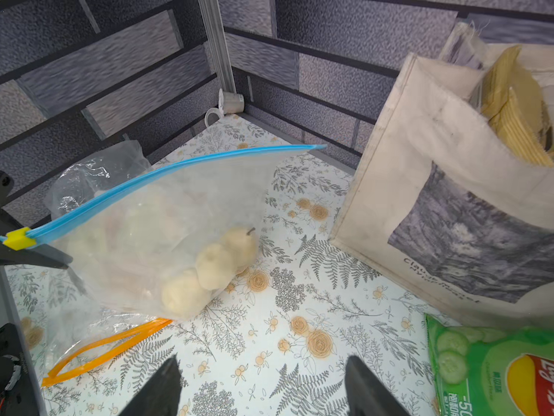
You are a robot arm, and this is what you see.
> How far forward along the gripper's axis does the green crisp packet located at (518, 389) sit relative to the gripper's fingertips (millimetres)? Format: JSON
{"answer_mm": 106}
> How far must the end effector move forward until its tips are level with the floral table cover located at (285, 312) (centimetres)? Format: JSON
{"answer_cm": 27.0}
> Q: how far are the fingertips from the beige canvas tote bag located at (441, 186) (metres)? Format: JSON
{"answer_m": 0.292}
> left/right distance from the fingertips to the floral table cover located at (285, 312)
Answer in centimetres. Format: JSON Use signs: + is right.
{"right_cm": 4.3}
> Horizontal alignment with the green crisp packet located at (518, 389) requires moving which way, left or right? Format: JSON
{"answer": "right"}
